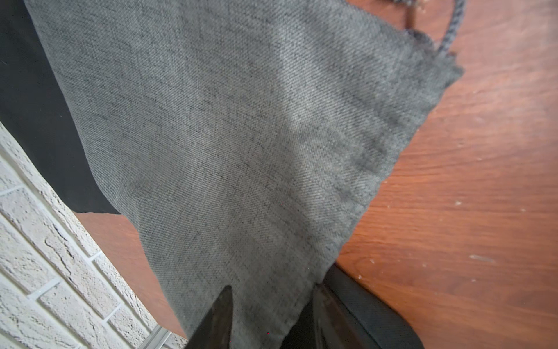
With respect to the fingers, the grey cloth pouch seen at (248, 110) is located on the left.
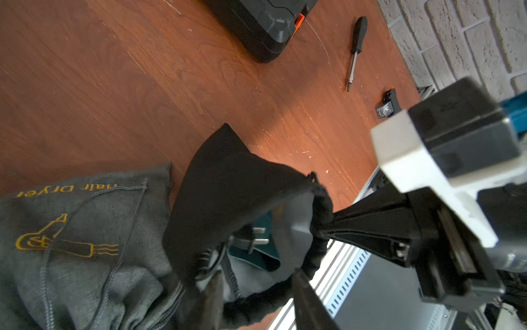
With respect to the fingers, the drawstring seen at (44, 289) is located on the left.
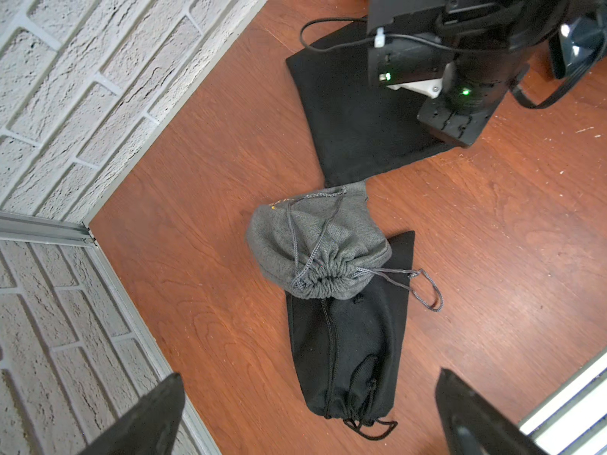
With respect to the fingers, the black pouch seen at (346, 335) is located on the right.
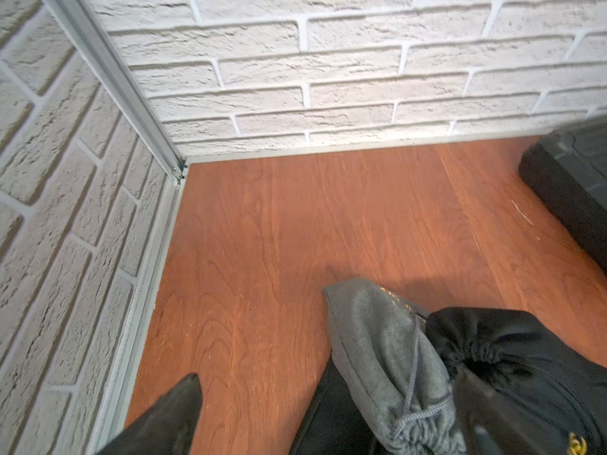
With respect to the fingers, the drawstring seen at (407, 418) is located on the right.
